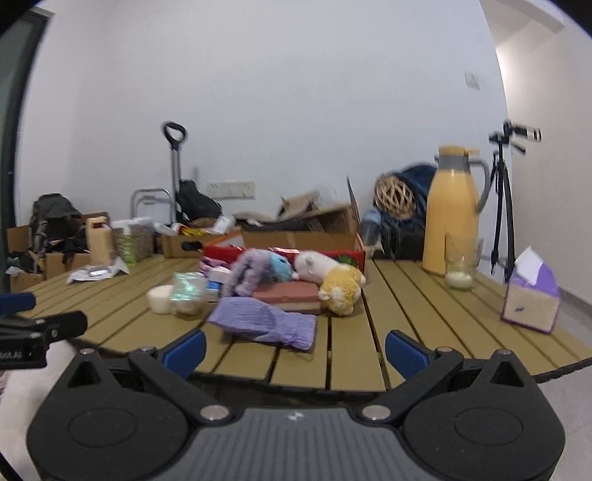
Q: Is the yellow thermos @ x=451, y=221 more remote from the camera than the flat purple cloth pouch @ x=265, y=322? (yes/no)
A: yes
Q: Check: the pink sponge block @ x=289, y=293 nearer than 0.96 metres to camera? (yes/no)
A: yes
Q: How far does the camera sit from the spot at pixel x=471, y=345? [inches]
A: 11.5 inches
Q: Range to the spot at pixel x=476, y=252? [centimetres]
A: 45.4 centimetres
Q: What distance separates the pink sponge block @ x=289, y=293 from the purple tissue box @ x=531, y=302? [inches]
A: 14.8 inches
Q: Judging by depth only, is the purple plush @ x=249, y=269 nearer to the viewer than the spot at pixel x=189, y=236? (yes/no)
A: yes
